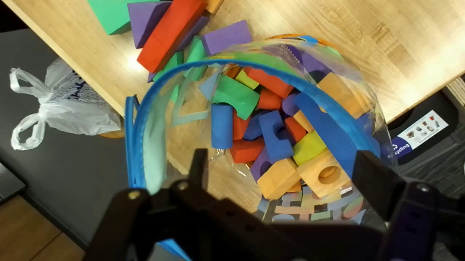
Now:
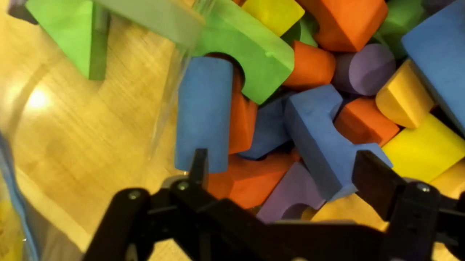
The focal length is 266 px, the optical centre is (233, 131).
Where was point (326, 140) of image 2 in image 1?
[267, 138]
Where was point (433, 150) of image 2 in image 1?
[315, 142]
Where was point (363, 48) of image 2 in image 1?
[286, 97]
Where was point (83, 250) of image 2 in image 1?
[182, 175]
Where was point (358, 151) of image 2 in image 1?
on the gripper
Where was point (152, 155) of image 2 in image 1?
[208, 135]
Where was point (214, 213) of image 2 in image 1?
on the gripper
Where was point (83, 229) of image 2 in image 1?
[182, 167]
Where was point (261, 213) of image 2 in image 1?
[253, 164]
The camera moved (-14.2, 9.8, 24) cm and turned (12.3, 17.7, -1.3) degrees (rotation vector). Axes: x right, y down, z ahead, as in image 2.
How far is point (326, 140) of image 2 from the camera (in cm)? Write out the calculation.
In image 1: (267, 138)
Lens distortion: small
With the camera's turn undone = (267, 138) rotated by (-12.3, -17.7, 1.3) degrees = (183, 197)
Disparity in x = 183 - 326 = -143 px
Pixels from centre = 183 - 233 = -50 px
Depth = (focal length × move right - pixels from centre × move ahead) / disparity = (266 × (-14.2) - (-50) × 24) / (-143) = (-3777.2 - (-1200)) / (-143) = -2577.2 / (-143) = 18.0 cm
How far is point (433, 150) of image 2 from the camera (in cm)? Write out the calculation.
In image 1: (315, 142)
Lens distortion: small
With the camera's turn undone = (315, 142) rotated by (-12.3, -17.7, 1.3) degrees = (230, 200)
Disparity in x = 230 - 433 = -203 px
Pixels from centre = 230 - 233 = -3 px
Depth = (focal length × move right - pixels from centre × move ahead) / disparity = (266 × (-14.2) - (-3) × 24) / (-203) = (-3777.2 - (-72)) / (-203) = -3705.2 / (-203) = 18.3 cm
